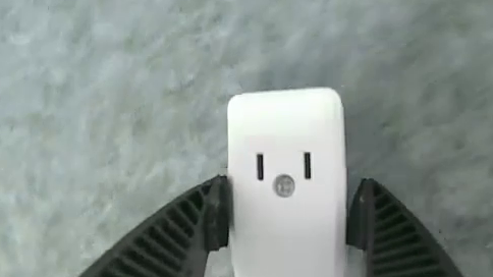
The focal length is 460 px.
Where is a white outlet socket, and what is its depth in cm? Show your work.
Location: (285, 140)
Edges: (232, 203), (345, 203)
Apparent size = 345 − 232 = 113 px
Actual size ≈ 2.9 cm
Depth = focal length × actual size ÷ apparent size = 460 × 2.9 ÷ 113 = 11.8 cm
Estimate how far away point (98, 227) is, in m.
0.148
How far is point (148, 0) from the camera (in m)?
0.156
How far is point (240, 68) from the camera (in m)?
0.144
